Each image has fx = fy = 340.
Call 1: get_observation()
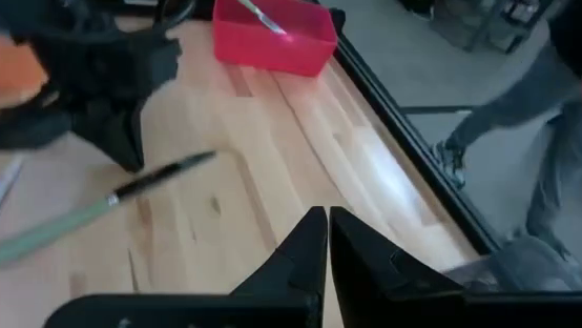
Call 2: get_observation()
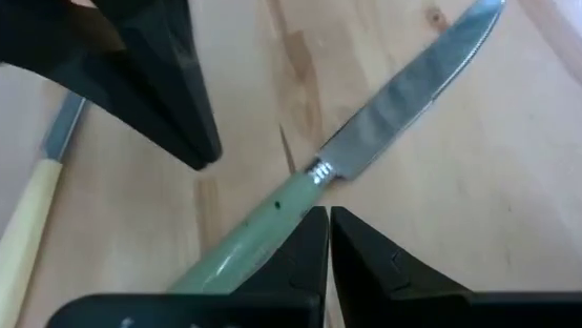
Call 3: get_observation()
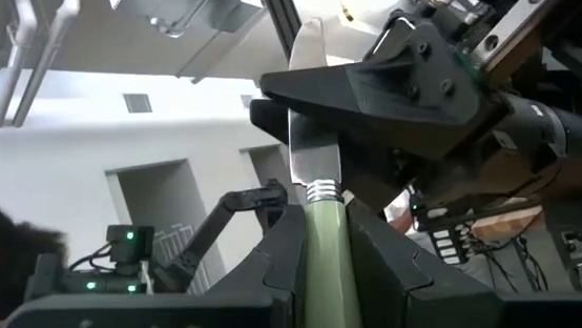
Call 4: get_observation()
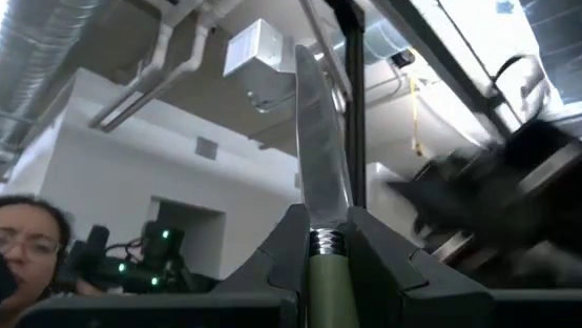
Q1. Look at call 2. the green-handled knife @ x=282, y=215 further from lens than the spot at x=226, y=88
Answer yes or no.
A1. no

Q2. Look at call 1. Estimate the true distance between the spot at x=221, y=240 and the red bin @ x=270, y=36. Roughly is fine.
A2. 30 centimetres or so.

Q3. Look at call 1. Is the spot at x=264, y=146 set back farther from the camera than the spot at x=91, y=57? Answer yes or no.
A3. yes

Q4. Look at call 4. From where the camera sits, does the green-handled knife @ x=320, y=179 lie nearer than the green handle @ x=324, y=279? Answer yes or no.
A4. no

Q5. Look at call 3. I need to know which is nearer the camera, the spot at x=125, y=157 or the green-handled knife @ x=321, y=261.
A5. It's the green-handled knife @ x=321, y=261.

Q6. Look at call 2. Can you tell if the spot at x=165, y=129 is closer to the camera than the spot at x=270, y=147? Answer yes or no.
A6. yes

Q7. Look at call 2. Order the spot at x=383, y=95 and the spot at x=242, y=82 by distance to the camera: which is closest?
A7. I'd say the spot at x=383, y=95.

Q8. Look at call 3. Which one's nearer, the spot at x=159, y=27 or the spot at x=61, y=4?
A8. The spot at x=61, y=4 is nearer.

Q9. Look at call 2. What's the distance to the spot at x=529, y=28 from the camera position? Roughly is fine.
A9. Close to 15 centimetres.

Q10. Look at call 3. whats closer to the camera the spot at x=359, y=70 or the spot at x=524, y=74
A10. It looks like the spot at x=359, y=70 is nearer.

